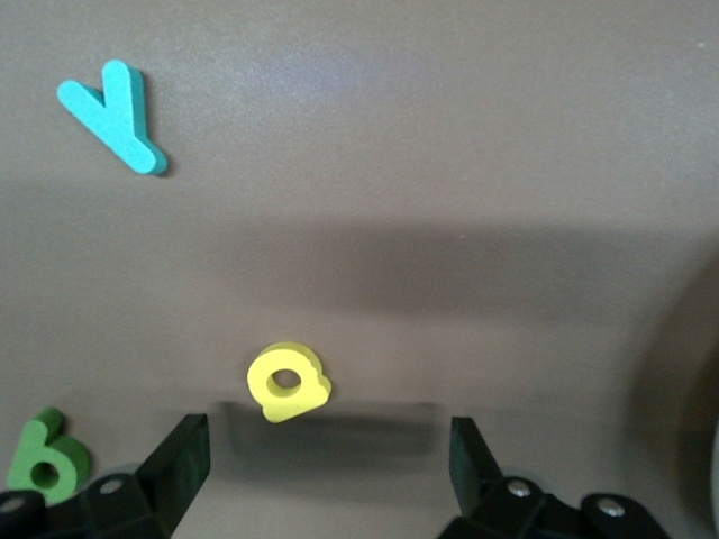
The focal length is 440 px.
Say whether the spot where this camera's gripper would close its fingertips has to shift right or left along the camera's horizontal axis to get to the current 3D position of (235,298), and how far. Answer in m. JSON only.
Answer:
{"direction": "left", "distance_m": 0.033}

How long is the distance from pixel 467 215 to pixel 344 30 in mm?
68

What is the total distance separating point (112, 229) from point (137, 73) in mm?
51

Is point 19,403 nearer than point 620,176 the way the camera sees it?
No

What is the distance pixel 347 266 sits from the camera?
146 mm

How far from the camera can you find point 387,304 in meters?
0.15

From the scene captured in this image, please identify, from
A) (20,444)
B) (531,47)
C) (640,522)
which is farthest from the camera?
(20,444)

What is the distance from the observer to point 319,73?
133 millimetres

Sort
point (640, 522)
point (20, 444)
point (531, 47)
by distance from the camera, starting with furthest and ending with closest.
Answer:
point (20, 444)
point (531, 47)
point (640, 522)

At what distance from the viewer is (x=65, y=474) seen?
6.24 inches

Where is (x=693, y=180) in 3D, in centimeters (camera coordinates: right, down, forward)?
(10.5, -2.9, 13.6)

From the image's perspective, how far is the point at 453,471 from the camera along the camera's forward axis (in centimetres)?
14.4

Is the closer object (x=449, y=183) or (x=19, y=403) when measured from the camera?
(x=449, y=183)

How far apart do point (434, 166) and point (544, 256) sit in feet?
0.15

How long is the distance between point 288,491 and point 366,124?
0.14 m

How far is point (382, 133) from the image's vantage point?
0.14 meters

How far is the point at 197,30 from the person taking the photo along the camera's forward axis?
0.13 meters

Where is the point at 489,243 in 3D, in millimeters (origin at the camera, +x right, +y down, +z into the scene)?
(42, -9, 143)

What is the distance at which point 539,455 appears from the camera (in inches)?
6.23

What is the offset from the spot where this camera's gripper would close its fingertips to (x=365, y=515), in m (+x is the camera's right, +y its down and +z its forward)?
(0.012, 0.035, 0.003)

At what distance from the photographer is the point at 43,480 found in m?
0.16

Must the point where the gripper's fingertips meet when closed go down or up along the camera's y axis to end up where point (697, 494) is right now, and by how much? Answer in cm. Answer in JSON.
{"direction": "down", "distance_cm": 2.2}

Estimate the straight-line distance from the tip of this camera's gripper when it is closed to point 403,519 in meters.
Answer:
0.04

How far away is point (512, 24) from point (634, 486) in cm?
16.5

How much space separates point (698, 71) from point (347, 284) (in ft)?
0.41

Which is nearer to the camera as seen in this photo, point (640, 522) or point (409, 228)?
point (640, 522)

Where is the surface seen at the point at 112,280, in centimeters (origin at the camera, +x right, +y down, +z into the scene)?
(-8.6, 0.3, 14.9)
